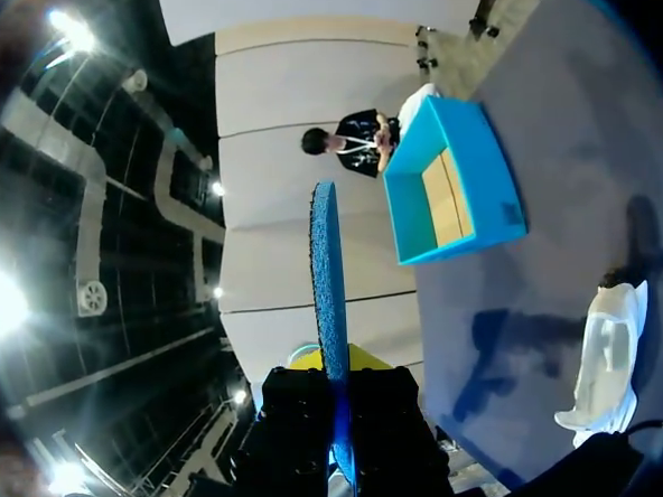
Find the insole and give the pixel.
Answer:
[326,287]

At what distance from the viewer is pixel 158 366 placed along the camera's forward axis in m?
3.260

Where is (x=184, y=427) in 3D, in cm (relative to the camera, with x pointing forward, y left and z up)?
(323.4, 327.0, -379.2)

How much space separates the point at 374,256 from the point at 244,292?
999 millimetres

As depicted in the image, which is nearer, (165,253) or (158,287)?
(158,287)

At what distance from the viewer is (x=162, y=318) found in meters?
3.744

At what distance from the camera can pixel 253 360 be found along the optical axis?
1.709 m

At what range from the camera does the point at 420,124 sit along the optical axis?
18.08 inches

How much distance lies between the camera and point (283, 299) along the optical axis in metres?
1.611

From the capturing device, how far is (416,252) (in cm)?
67.6

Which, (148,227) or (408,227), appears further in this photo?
(148,227)

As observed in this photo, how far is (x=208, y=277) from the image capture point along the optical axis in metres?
5.507

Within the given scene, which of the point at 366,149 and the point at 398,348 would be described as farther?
the point at 398,348

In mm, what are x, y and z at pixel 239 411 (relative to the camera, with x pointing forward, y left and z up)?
(5278, 2758, -4682)

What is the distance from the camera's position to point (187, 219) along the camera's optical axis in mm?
4672

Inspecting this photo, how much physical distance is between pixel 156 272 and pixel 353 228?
163.61 inches

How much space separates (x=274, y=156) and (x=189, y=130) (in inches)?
154.42

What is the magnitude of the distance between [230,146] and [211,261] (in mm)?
4633
